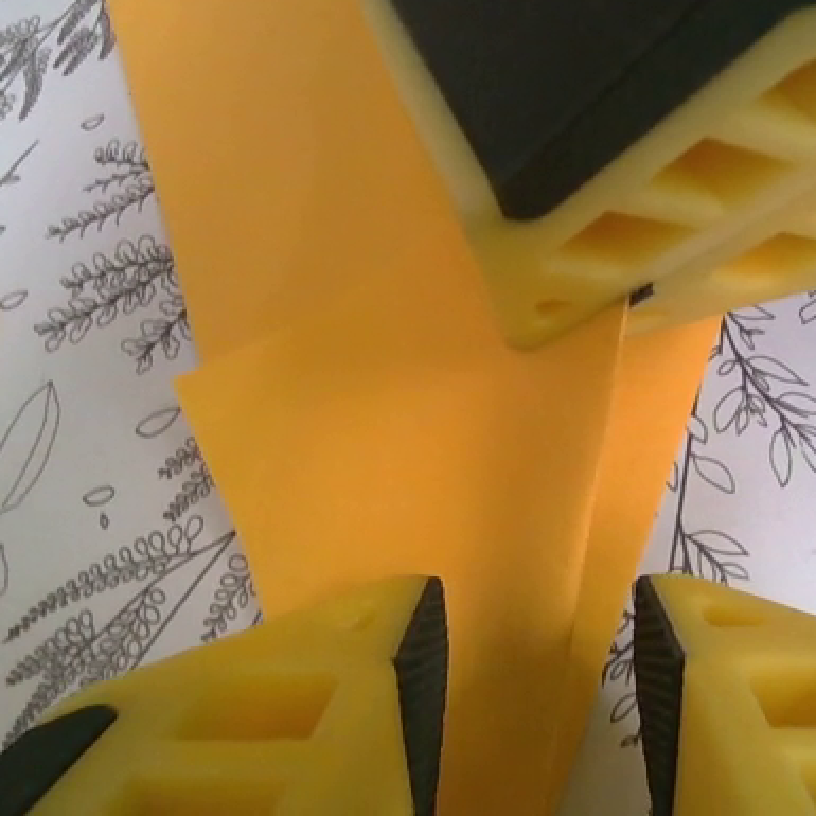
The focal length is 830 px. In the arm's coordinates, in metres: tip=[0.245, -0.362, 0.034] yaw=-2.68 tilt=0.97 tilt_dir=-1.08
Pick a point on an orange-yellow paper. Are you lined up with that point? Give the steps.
Orange-yellow paper: pixel (378, 439)
Going straight down, the gripper lands at: (546, 628)
Offset right in the picture ≈ -0.023 m
Offset up in the picture ≈ 0.025 m
Picture right, in the arm's axes = (cos(yaw), sin(yaw)) = (cos(-2.68), sin(-2.68)) = (-0.895, -0.445)
Picture up, in the arm's axes = (-sin(yaw), cos(yaw)) = (0.445, -0.895)
Move = offset right × picture right + offset up × picture up = -0.023 × (-0.895, -0.445) + 0.025 × (0.445, -0.895) = (0.032, -0.012) m
Goal = tip + move = (0.245, -0.362) + (0.032, -0.012) = (0.277, -0.374) m
Distance to move = √(0.032² + (-0.012)²) = 0.034 m
Lined up (within 0.02 m)? 0.034 ≥ 0.02, so no
